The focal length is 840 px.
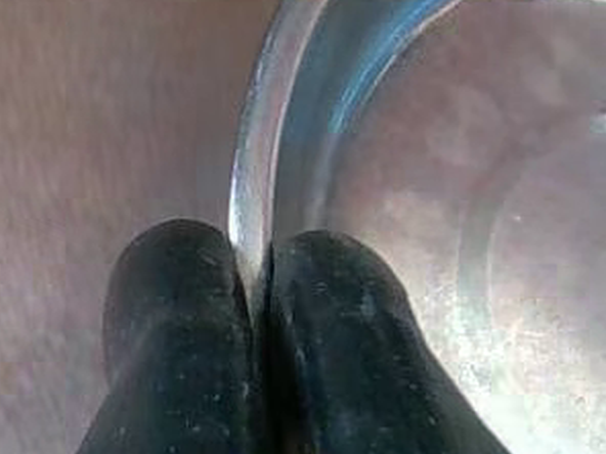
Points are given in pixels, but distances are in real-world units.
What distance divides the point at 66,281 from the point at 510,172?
8.3cm

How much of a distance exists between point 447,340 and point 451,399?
68mm

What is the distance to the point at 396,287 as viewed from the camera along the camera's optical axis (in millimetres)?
90

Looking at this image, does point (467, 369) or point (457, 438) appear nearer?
point (457, 438)

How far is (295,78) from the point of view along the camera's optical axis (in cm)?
11.7

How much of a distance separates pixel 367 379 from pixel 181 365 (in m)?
0.016

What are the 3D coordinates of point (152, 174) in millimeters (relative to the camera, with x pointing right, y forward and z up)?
(-24, 131, 8)

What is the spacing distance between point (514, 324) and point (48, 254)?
0.079 m

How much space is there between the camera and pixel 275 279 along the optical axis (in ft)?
0.318

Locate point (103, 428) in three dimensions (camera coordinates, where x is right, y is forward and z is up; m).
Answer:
(-0.016, 0.065, -0.016)

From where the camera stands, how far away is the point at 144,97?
0.453 ft

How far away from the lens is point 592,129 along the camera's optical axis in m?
0.163

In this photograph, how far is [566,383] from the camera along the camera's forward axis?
0.473ft

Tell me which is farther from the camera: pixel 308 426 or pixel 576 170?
pixel 576 170

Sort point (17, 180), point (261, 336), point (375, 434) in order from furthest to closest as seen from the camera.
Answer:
point (17, 180)
point (261, 336)
point (375, 434)

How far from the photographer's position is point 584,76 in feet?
0.538

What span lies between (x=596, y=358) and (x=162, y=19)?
0.321ft

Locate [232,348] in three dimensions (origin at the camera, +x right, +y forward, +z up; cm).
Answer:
(-0.6, 7.1, -1.1)

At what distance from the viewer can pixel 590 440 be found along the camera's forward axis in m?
0.142

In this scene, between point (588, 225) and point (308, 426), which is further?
point (588, 225)

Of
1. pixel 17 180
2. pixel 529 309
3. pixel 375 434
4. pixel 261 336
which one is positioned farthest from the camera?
pixel 529 309

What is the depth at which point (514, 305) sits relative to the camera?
0.146 meters
